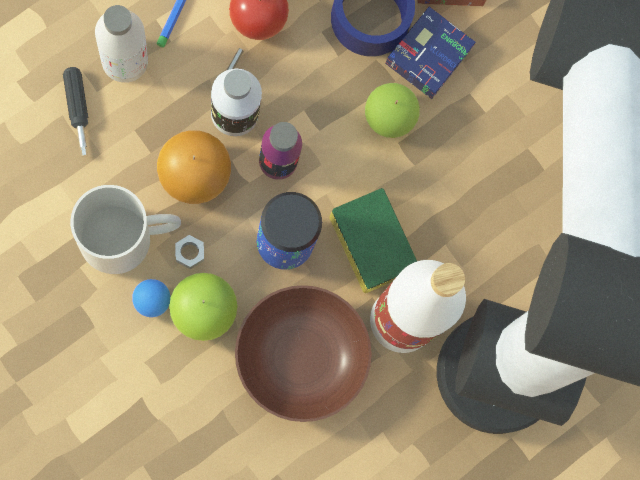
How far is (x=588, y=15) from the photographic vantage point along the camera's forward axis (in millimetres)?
1225

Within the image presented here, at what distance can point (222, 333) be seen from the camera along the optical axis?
1.505m

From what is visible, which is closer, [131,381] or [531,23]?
[131,381]

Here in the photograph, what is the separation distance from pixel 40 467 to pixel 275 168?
0.422 metres

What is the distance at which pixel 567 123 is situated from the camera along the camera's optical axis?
3.993ft

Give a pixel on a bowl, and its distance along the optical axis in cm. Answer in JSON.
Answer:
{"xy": [303, 353], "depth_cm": 154.5}

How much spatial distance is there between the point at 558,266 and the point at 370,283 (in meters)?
0.440

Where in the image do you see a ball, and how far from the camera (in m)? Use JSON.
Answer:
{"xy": [151, 298], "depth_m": 1.503}

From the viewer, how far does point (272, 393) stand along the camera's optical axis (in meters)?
1.525

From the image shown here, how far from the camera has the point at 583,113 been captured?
1200 millimetres

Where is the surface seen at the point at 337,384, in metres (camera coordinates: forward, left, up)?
(1.534, -0.020, -0.163)

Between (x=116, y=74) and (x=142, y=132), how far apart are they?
0.073 m

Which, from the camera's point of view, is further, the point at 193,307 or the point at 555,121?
the point at 555,121

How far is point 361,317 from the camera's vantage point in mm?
1563

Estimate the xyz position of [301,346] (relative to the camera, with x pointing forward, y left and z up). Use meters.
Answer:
(1.546, 0.021, -0.121)

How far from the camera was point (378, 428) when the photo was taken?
5.054 feet

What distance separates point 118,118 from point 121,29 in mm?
155

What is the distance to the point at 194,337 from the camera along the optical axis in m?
1.499
